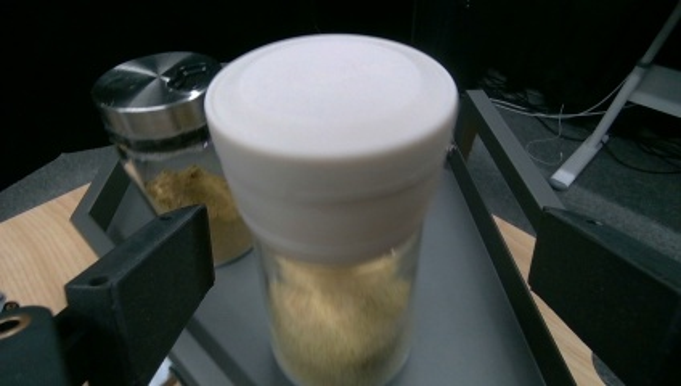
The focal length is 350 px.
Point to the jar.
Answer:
[336,209]

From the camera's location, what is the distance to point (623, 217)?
1.307m

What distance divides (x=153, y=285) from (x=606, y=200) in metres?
1.694

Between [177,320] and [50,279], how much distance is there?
0.341 metres

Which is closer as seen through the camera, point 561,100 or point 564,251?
point 564,251

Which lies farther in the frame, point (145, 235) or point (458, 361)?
point (458, 361)

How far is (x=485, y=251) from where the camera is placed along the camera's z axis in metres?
0.269

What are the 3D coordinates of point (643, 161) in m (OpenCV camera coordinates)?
(1.355, -0.138, 1.548)

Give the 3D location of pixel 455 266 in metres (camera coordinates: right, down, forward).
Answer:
(0.086, 0.055, 0.259)

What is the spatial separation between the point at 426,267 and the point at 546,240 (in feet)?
0.569

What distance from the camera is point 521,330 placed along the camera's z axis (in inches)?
8.89

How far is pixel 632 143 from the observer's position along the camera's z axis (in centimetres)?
164.3

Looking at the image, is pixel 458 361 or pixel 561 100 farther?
pixel 561 100

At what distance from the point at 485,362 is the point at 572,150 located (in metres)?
1.688

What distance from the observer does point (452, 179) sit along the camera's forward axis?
0.324 meters

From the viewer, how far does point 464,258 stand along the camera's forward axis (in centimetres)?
26.4

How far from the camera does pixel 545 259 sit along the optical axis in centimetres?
9.0

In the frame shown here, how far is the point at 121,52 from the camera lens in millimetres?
1023
